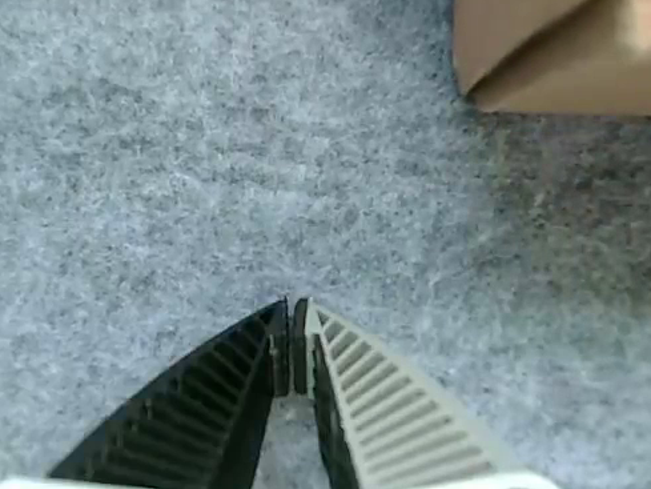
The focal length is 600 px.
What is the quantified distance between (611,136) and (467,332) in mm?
44

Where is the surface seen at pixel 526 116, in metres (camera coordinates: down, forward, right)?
(-0.023, 0.110, 0.036)

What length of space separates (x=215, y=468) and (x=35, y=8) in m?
0.086

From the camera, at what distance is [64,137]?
11.2 cm

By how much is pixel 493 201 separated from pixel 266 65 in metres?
0.048

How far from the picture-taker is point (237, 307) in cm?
11.6

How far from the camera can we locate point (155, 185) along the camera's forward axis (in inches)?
4.44

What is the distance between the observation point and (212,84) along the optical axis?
11.0 cm

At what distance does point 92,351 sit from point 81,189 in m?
0.031

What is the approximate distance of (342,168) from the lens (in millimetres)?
112

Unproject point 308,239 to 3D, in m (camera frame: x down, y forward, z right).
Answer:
(-0.001, 0.114, -0.003)

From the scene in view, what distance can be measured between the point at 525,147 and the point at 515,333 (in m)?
0.035

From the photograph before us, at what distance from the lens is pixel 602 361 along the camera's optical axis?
0.381ft

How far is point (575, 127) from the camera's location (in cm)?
11.0

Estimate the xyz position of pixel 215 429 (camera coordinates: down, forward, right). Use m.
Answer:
(0.028, 0.091, -0.017)

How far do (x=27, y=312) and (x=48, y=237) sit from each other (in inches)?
0.61

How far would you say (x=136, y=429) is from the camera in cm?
8.9

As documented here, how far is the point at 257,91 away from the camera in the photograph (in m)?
0.110
